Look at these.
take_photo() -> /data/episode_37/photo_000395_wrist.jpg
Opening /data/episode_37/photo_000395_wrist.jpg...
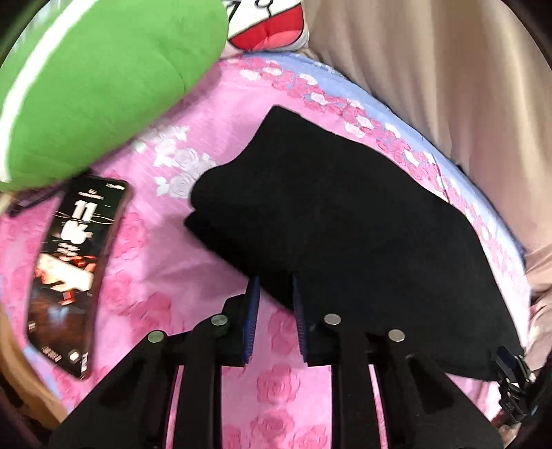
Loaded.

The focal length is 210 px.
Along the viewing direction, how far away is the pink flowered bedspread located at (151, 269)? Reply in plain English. Roughly 13.3cm.
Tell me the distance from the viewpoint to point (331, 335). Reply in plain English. Depth: 7.3cm.
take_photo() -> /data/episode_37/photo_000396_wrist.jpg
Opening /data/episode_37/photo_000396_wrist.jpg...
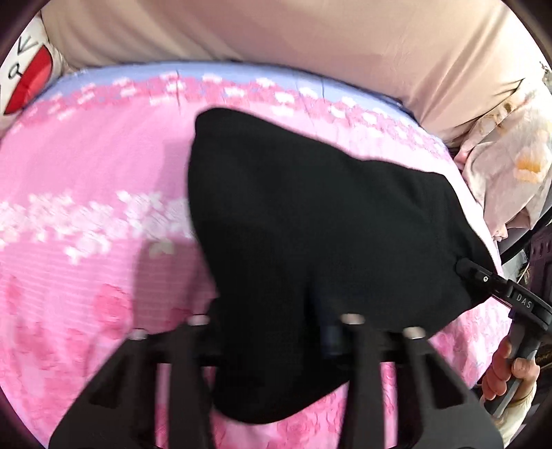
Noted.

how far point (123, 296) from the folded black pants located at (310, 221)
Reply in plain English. Roughly 15.3cm.
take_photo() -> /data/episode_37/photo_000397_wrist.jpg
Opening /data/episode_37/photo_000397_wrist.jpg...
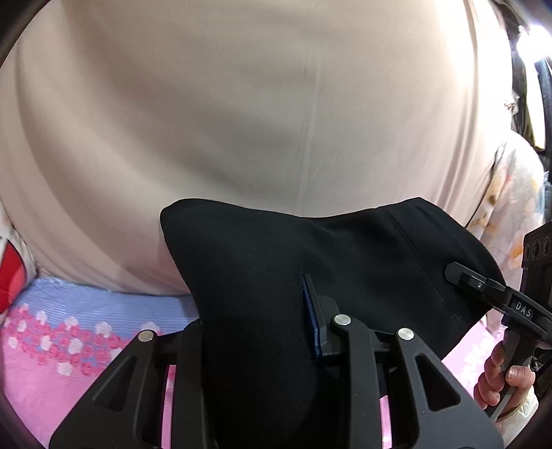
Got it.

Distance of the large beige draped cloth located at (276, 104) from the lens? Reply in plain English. Maybe 19.4cm.
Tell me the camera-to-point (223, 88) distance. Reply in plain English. About 18.1cm from the camera.
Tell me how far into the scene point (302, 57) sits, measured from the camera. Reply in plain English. Depth: 16.3cm.
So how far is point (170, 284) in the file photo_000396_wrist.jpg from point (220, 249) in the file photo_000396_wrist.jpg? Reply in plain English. 5.1cm or so.
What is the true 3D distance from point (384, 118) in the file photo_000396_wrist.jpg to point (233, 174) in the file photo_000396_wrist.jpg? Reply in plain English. I'd say 45.4cm.
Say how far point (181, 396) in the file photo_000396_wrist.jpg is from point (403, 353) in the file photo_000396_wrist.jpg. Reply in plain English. ~7.9cm
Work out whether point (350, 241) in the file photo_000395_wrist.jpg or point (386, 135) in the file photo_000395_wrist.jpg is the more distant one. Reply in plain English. Point (386, 135) in the file photo_000395_wrist.jpg is further.
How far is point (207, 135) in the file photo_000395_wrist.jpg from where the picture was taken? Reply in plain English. Approximately 20.6cm.
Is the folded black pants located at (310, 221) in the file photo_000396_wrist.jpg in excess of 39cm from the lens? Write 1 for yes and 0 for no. 0
